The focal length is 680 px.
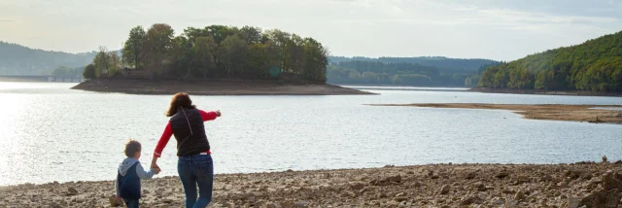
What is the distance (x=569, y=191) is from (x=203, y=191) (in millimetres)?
6468

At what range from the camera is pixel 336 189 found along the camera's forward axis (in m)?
14.7

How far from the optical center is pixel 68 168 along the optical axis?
23469mm

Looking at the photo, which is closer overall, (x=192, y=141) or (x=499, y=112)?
(x=192, y=141)

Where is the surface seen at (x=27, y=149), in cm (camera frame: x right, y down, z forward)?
(-1263, 201, 3048)

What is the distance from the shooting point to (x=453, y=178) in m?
15.2

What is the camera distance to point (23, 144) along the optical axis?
33000 mm

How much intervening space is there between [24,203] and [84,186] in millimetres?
3175

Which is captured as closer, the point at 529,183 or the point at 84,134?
the point at 529,183

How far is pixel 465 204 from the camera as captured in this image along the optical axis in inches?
445

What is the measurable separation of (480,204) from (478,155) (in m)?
19.6

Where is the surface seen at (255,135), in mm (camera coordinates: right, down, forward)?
(-3263, 1844, 39938)

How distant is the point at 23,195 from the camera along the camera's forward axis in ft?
49.0

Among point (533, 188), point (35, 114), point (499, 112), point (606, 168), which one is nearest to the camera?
point (533, 188)

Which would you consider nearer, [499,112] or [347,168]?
[347,168]

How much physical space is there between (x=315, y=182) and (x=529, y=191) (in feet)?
19.4

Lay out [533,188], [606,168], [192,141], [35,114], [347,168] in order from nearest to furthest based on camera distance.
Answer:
[192,141] → [533,188] → [606,168] → [347,168] → [35,114]

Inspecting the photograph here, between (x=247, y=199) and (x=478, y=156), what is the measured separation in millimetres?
17672

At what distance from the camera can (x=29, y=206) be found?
13203 mm

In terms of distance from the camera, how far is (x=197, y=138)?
8.82 m

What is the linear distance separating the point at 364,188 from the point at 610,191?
553cm

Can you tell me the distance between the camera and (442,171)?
1712 centimetres

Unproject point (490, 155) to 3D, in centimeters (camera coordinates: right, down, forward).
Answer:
(787, 224, 3003)
